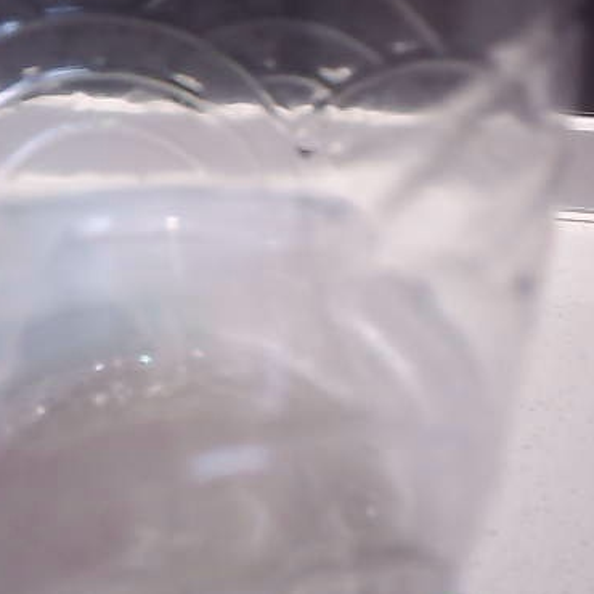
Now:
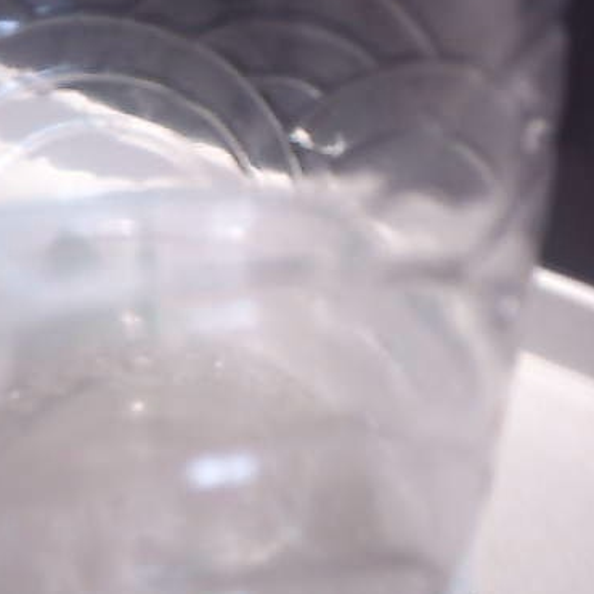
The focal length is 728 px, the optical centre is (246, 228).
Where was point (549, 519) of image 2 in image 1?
[584, 357]
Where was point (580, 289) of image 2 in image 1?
[567, 122]
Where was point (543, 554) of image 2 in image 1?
[583, 393]
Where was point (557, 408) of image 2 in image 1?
[575, 251]
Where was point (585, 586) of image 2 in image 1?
out of view
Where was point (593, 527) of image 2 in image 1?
out of view
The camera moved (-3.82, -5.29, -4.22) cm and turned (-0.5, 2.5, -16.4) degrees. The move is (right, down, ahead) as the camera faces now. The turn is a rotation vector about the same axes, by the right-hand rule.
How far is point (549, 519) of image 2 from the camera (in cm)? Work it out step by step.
Same point in image 1: (584, 357)
Lens distortion: small
Corrected for the turn = (584, 357) rotated by (0.5, -2.5, 16.4) degrees = (498, 432)
Shift in y = 432 - 519 = -87 px
Pixels from centre = 432 - 228 = 204 px
Depth = (focal length × move down - pixels from centre × move ahead) / shift = (728 × (-5.29) - 204 × (-4.22)) / (-87) = (-3851.12 - (-860.88)) / (-87) = -2990.24 / (-87) = 34.4 cm
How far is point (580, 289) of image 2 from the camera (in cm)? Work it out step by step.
Same point in image 1: (567, 122)
Lens distortion: small
Corrected for the turn = (567, 122) rotated by (0.5, -2.5, 16.4) degrees = (548, 206)
Shift in y = 206 - 289 = -83 px
Pixels from centre = 206 - 228 = -22 px
Depth = (focal length × move down - pixels from centre × move ahead) / shift = (728 × (-5.29) - (-22) × (-4.22)) / (-83) = (-3851.12 - 92.84) / (-83) = -3943.96 / (-83) = 47.5 cm
